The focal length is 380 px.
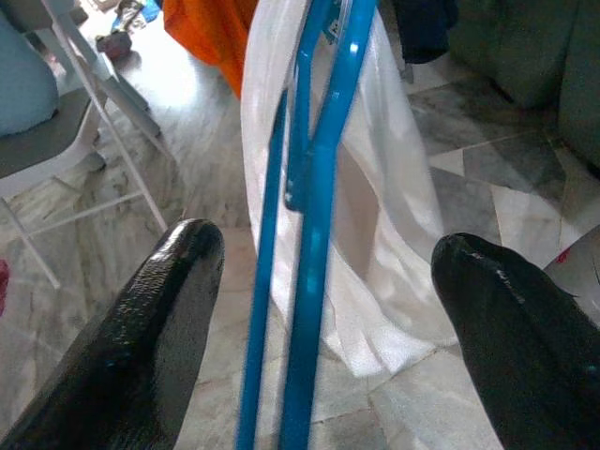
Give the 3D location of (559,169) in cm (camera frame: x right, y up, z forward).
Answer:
(63.3, 13.5, 92.8)

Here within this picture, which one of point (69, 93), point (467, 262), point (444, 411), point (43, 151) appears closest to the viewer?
point (467, 262)

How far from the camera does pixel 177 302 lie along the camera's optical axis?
0.225 feet

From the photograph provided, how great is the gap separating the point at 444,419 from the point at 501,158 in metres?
0.658

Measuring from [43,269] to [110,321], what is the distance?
4.202ft

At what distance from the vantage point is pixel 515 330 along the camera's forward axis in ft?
0.223

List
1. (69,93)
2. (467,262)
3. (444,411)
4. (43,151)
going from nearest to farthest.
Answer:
(467,262) → (444,411) → (43,151) → (69,93)

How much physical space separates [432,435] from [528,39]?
88.5cm

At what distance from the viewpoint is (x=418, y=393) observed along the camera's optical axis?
29.49 inches

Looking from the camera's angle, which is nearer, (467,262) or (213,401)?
(467,262)

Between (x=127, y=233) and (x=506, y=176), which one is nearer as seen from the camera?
(x=506, y=176)

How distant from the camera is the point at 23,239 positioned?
107.6cm

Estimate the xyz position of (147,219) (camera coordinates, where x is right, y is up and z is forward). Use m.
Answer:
(-0.496, 0.013, 1.212)

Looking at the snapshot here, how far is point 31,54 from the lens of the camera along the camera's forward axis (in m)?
0.936

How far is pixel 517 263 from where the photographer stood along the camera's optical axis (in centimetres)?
7.5

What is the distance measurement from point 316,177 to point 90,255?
129.1cm

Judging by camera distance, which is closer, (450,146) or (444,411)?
(444,411)

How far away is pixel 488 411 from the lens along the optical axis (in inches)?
3.02

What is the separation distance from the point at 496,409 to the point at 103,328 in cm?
7.4

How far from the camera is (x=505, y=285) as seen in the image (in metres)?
0.072

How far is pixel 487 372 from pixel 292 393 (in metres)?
0.040

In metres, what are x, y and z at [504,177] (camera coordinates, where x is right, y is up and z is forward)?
(0.513, 0.117, 0.956)

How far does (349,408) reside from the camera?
763 mm
